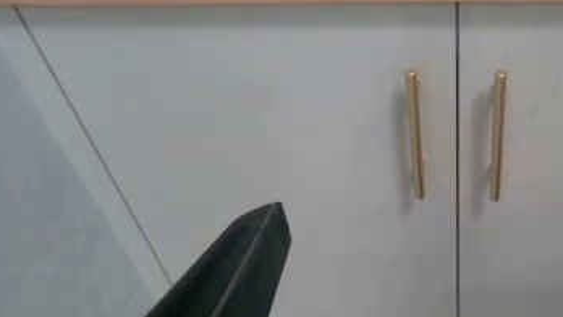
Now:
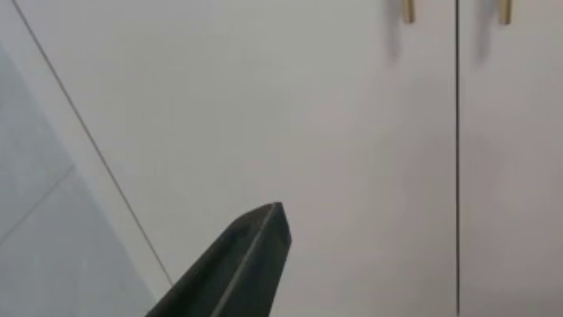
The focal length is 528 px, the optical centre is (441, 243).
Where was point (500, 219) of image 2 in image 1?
out of view
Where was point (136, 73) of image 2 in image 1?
[197, 217]
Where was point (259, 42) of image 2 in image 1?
[298, 199]
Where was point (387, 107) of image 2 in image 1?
[400, 242]
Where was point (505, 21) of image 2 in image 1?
[495, 197]
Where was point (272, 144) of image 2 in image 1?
[305, 265]
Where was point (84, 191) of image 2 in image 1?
[146, 296]
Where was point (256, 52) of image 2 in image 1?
[295, 205]
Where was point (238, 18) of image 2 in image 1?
[282, 183]
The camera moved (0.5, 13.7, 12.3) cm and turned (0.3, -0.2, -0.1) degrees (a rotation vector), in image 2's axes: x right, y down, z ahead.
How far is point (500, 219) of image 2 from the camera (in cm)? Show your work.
Match in image 1: out of view, so can't triangulate
Depth ≈ 61.1 cm
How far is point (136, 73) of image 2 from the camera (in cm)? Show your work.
Match in image 1: (197, 217)
Lens distortion: small
Corrected for the turn = (197, 217) rotated by (-0.3, 0.2, 0.1) degrees = (199, 219)
Shift in y = 219 - 73 = 146 px
Pixels from centre = 219 - 243 = -24 px
Depth = (focal length * move down - pixels from centre * move ahead) / shift = (528 * 13.7 - (-24) * 12.3) / 146 = (7233.6 - (-295.2)) / 146 = 7528.8 / 146 = 51.6 cm
